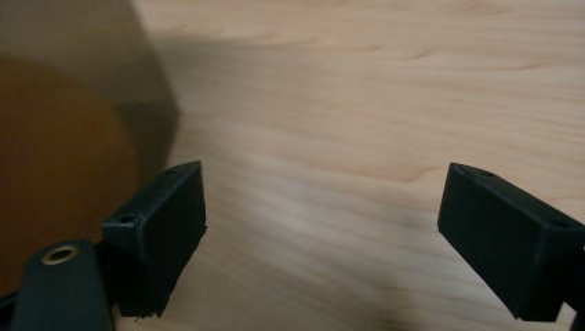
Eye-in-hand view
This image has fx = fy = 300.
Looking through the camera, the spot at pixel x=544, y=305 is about 2.6 in away.
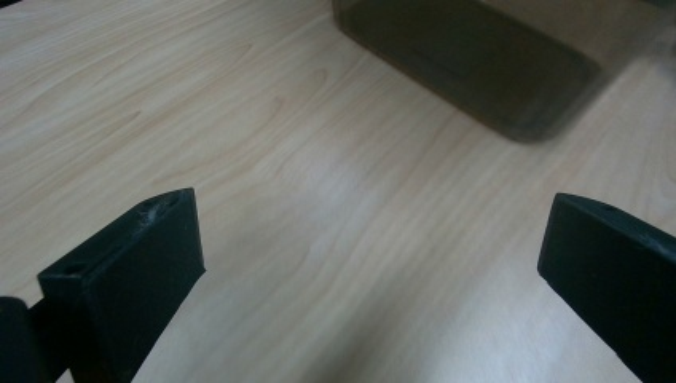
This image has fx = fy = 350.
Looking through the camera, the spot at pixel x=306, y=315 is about 6.5 in away.
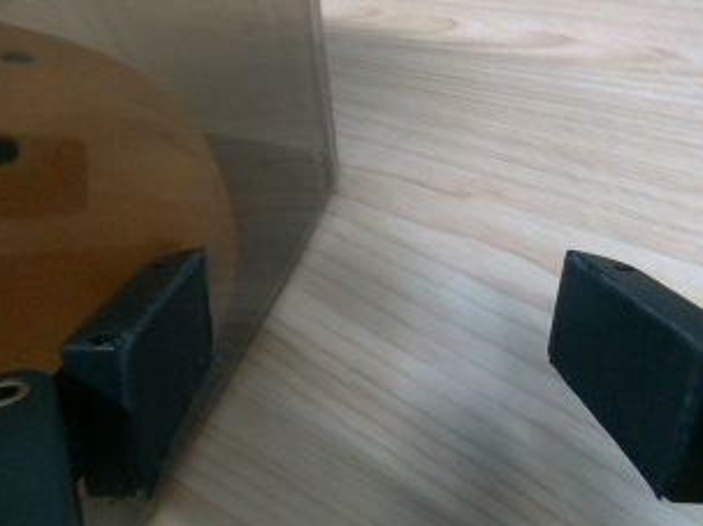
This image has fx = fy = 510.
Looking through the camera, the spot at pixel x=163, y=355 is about 2.9 in away.
